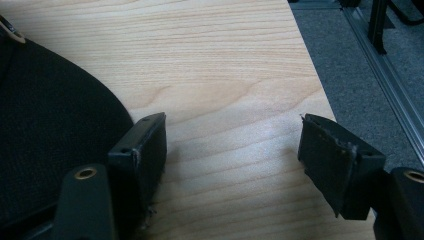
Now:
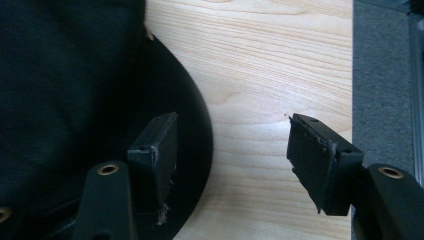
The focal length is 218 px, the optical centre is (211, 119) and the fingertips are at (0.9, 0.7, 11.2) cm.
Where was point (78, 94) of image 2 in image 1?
out of view
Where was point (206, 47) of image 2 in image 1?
[120, 48]
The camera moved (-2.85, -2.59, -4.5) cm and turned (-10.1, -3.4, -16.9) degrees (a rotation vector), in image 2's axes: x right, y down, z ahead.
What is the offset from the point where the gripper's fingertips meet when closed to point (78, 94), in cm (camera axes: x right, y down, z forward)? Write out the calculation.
In image 1: out of view, so can't triangulate
Depth by eye ≈ 13.6 cm
Right of the camera = (x − centre x) × depth / focal length = (78 − 211) × 13.6 / 218 = -8.3 cm
Down from the camera = (y − centre y) × depth / focal length = (94 − 119) × 13.6 / 218 = -1.6 cm
From the fingertips = (right, down, depth) − fingertips = (-8.3, -1.6, 13.6) − (0.9, 0.7, 11.2) = (-9.2, -2.3, 2.4) cm
Between the fingers? no
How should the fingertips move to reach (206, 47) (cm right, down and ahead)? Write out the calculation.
In image 1: (120, 48)
Lens distortion: small
With the camera's turn undone = (120, 48) rotated by (10.1, 3.4, 16.9) degrees = (159, -19)
Shift in y = -19 − 47 = -66 px
Pixels from centre = -19 − 119 = -138 px
Depth = (focal length × move down − pixels from centre × move ahead) / shift = (218 × (-2.59) − (-138) × (-4.5)) / (-66) = (-564.62 − 621) / (-66) = -1185.62 / (-66) = 18.0 cm
Right of the camera = (x − centre x) × depth / focal length = (206 − 211) × 18.0 / 218 = -0.4 cm
Down from the camera = (y − centre y) × depth / focal length = (47 − 119) × 18.0 / 218 = -5.9 cm
From the fingertips = (right, down, depth) − fingertips = (-0.4, -5.9, 18.0) − (0.9, 0.7, 11.2) = (-1.3, -6.6, 6.8) cm
Between the fingers? no
